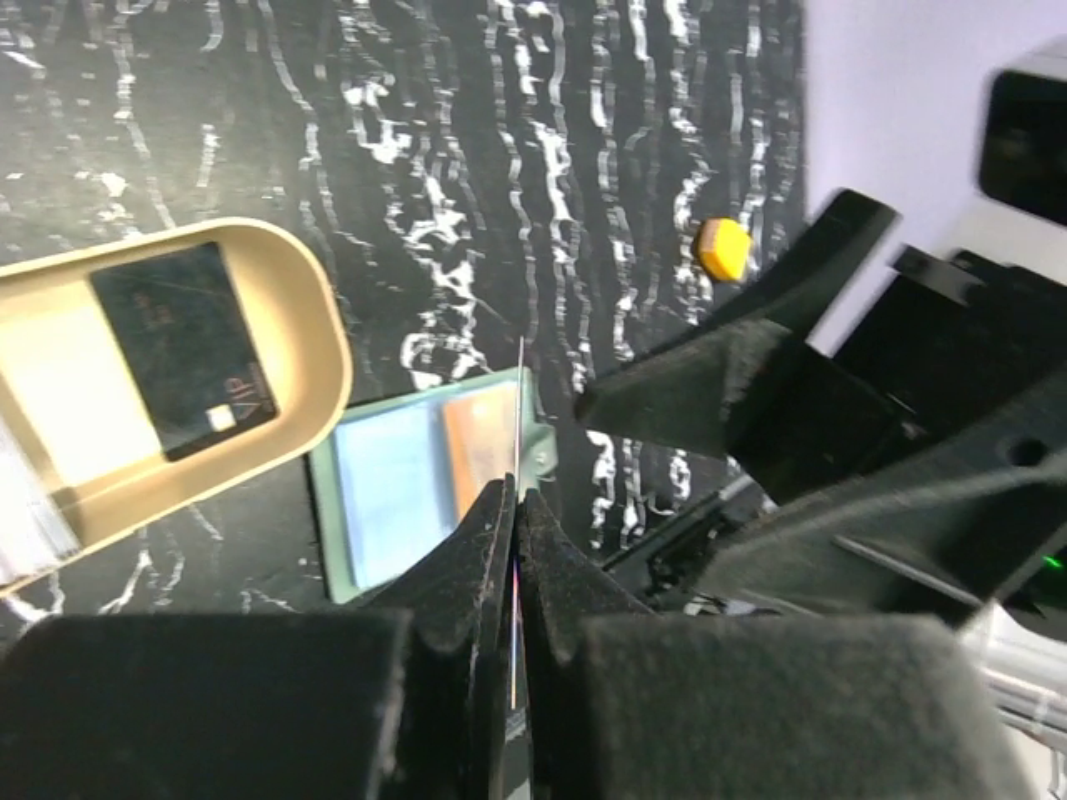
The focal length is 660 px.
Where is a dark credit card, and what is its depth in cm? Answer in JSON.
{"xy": [172, 307], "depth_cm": 27.5}
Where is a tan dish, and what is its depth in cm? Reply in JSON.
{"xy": [72, 407], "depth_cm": 25.5}
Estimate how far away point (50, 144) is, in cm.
24.5
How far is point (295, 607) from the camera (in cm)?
33.9
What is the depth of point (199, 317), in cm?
28.3
